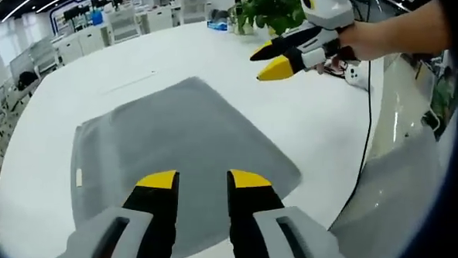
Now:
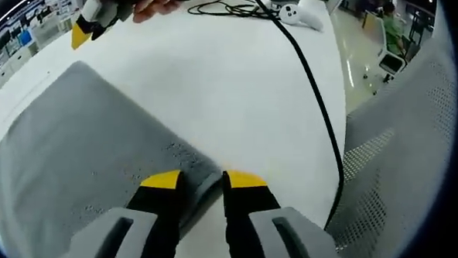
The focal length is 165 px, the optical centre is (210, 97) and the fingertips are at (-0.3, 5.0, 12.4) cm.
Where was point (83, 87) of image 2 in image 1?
[206, 104]
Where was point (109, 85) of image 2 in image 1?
[235, 110]
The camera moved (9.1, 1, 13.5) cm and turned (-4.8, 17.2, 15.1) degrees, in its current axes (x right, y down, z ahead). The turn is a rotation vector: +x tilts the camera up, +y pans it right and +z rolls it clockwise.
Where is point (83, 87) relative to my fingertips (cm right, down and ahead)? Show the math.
In image 1: (206, 104)
Lens distortion: too large to triangulate
Depth ≈ 21.1 cm
Right of the camera ≈ -20.9 cm
Down from the camera ≈ -1.6 cm
From the fingertips = (right, down, depth) − fingertips = (-20.9, -1.6, 21.1) − (-0.3, 5.0, 12.4) = (-20.6, -6.6, 8.7) cm
Is that point where the fingertips would close? no
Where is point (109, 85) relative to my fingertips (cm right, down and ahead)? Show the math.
In image 1: (235, 110)
Lens distortion: too large to triangulate
Depth ≈ 20.9 cm
Right of the camera ≈ -14.8 cm
Down from the camera ≈ -1.8 cm
From the fingertips = (right, down, depth) − fingertips = (-14.8, -1.8, 20.9) − (-0.3, 5.0, 12.4) = (-14.5, -6.8, 8.5) cm
Is that point where the fingertips would close? no
